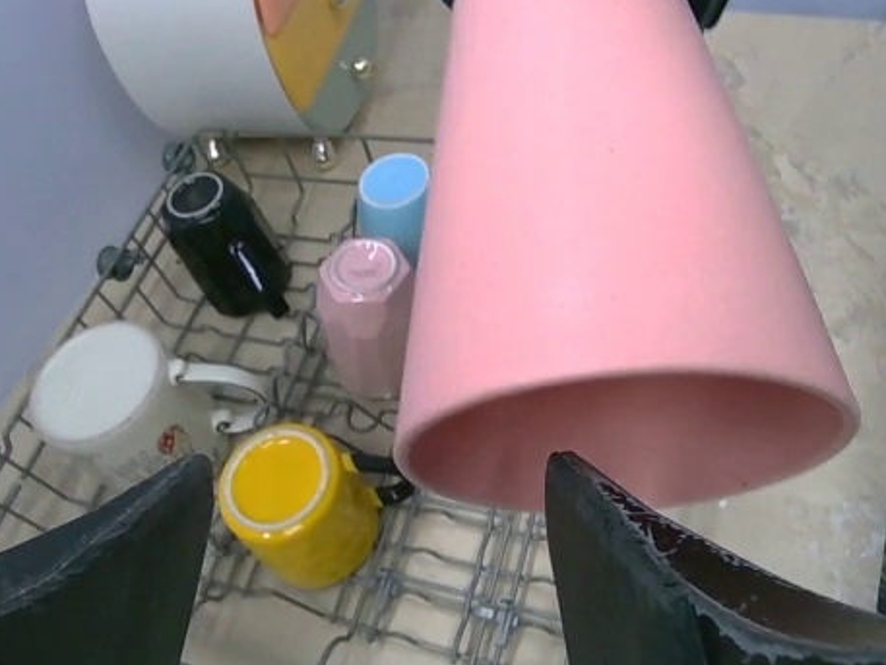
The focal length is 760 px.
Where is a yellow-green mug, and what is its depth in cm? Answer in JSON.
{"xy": [299, 499], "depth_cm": 46.3}
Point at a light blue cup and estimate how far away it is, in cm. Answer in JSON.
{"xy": [394, 183], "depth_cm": 57.5}
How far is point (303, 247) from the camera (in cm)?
70.9
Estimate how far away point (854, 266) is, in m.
0.581
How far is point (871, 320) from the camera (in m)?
0.554
